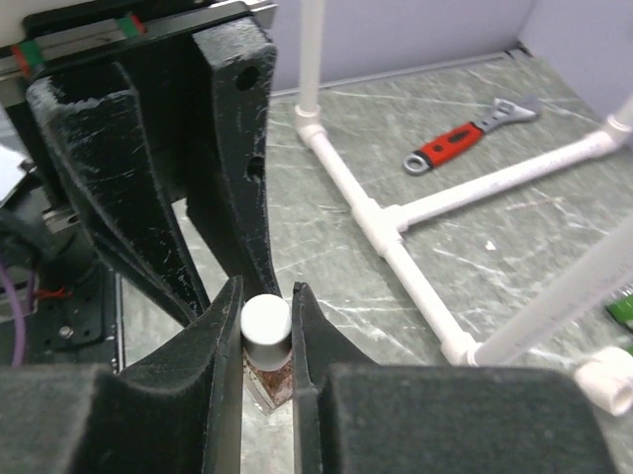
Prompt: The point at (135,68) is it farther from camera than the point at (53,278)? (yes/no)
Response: no

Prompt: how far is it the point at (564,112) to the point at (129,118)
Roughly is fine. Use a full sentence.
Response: The distance separating the point at (564,112) and the point at (129,118) is roughly 0.72 m.

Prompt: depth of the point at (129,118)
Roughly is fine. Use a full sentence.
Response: The point at (129,118) appears at a camera distance of 0.10 m.

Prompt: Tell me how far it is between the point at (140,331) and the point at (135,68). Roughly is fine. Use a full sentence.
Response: In the real scene, the point at (140,331) and the point at (135,68) are separated by 0.40 m, point to point.

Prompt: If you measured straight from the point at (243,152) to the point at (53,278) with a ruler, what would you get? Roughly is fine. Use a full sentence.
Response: distance from the point at (243,152) to the point at (53,278) is roughly 0.40 m

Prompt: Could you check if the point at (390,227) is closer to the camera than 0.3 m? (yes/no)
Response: no

